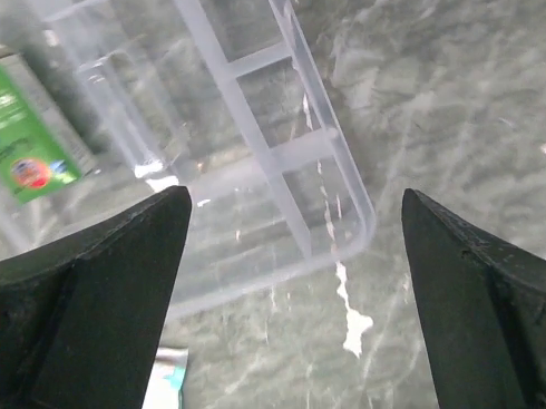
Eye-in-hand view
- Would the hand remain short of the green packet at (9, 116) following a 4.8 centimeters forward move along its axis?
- No.
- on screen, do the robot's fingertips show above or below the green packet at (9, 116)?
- Below.
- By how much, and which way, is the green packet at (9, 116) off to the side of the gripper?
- 12.3 centimeters left.
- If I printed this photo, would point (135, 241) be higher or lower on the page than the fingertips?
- Lower.
